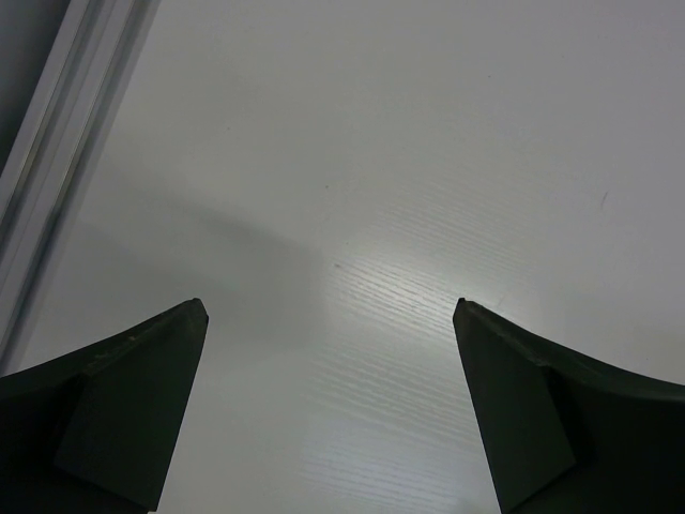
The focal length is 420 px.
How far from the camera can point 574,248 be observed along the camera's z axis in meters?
0.314

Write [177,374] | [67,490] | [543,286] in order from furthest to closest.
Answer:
[543,286]
[177,374]
[67,490]

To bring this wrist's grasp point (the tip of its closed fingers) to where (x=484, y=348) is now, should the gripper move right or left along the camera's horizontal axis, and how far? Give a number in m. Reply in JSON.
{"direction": "right", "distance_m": 0.046}

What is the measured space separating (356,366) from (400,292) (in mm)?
58

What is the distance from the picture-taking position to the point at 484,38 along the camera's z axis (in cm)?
29.5

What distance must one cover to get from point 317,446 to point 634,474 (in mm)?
247

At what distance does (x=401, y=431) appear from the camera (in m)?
0.291

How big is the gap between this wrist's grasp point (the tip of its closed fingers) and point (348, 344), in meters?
0.139

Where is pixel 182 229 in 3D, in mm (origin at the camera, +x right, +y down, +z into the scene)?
(-102, -17, 259)

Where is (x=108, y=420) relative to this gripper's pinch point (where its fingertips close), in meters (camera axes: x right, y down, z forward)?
(-0.045, 0.017, -0.058)

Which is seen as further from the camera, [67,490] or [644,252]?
[644,252]

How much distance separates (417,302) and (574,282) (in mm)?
125

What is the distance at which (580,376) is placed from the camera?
78 millimetres

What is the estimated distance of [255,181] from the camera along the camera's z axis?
267mm

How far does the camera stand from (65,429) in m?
0.078

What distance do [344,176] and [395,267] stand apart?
7.0 cm

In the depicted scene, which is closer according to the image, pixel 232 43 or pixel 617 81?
pixel 232 43

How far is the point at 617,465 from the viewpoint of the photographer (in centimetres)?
6.2

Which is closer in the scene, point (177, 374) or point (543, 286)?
point (177, 374)

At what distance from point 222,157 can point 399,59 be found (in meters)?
0.137

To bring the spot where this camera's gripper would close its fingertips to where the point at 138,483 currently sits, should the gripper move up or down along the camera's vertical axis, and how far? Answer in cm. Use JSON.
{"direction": "down", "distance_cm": 3.8}

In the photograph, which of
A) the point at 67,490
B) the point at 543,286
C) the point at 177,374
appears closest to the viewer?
the point at 67,490

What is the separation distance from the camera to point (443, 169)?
292 millimetres

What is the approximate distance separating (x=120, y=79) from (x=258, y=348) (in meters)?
0.185

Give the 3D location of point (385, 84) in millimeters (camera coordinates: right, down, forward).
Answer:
(26, -117, 282)

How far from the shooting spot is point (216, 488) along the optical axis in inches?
10.55

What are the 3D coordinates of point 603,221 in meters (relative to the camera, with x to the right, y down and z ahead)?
(0.196, -0.028, 0.318)
